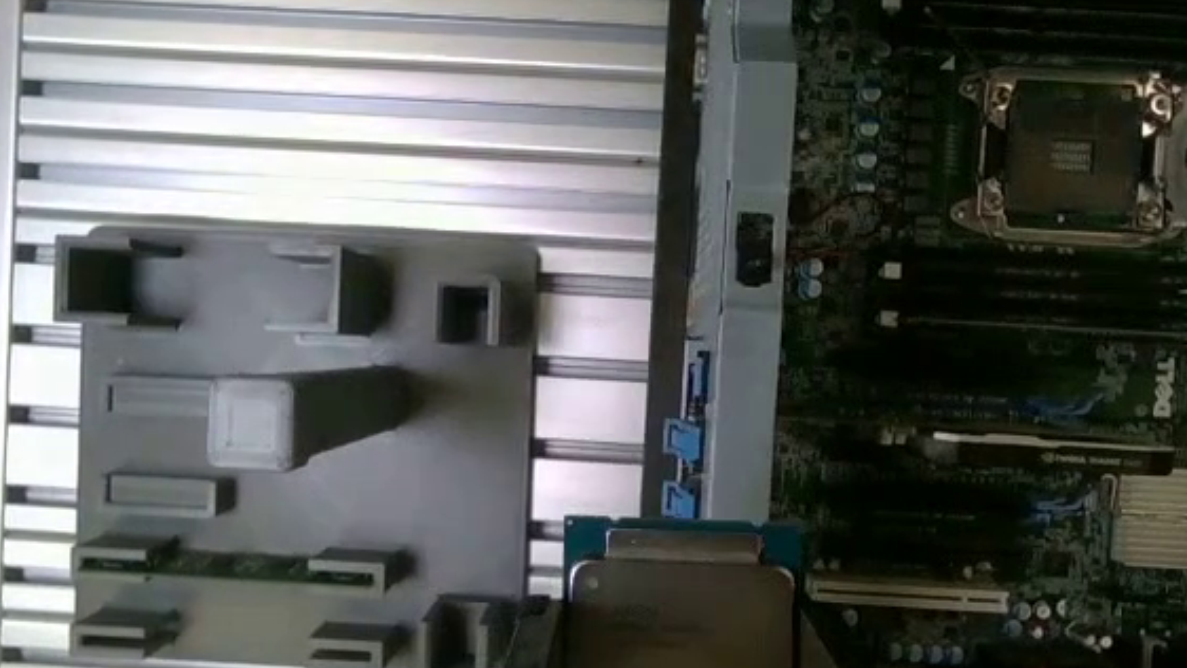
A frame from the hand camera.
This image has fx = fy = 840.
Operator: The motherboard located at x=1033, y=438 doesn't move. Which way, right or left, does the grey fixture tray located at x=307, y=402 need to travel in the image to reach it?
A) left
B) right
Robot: B)
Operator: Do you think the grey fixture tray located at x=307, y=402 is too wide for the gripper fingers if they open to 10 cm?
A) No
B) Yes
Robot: B)
